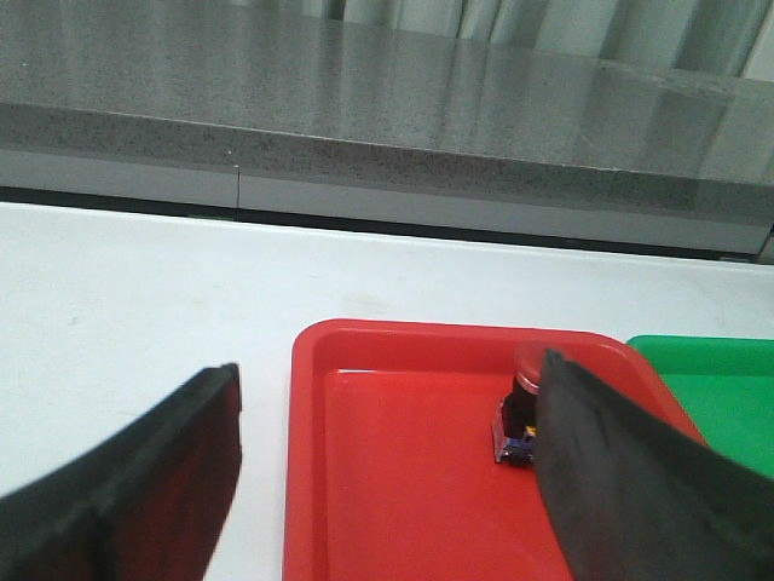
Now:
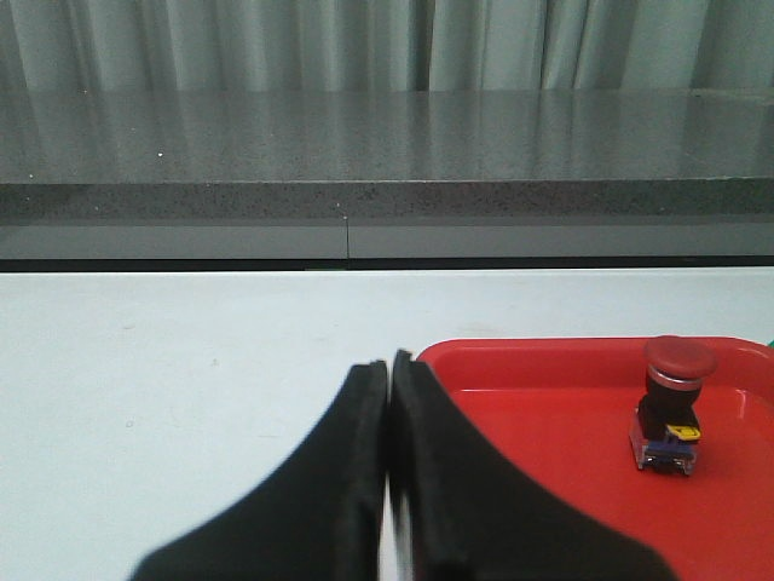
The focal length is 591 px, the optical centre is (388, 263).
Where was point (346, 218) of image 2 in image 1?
[237, 167]
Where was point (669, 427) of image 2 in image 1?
[527, 428]
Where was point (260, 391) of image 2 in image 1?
[124, 359]
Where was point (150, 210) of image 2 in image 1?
[8, 133]
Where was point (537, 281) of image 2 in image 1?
[429, 252]
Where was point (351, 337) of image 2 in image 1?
[231, 301]
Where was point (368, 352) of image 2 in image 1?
[245, 321]
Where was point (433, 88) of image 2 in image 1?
[348, 19]
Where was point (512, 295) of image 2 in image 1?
[402, 266]
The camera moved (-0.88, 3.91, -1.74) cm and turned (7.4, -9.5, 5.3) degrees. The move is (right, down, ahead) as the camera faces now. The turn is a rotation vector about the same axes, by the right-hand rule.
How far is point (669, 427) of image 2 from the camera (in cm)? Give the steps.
Match in image 1: (527, 428)
Lens distortion: small
Corrected for the turn = (527, 428) rotated by (-7.4, 9.5, -5.3) degrees = (665, 506)
Parallax in y = 506 - 427 = 79 px
Pixels from centre = 506 - 263 = 243 px
Depth = (focal length * move down - pixels from centre * move ahead) / parallax = (591 * 3.91 - 243 * (-1.74)) / 79 = (2310.81 - (-422.82)) / 79 = 2733.63 / 79 = 34.6 cm
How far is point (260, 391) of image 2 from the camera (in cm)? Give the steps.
Match in image 1: (124, 359)
Lens distortion: small
Corrected for the turn = (124, 359) rotated by (-7.4, 9.5, -5.3) degrees = (241, 451)
Parallax in y = 451 - 391 = 60 px
Pixels from centre = 451 - 263 = 188 px
Depth = (focal length * move down - pixels from centre * move ahead) / parallax = (591 * 3.91 - 188 * (-1.74)) / 60 = (2310.81 - (-327.12)) / 60 = 2637.93 / 60 = 44.0 cm
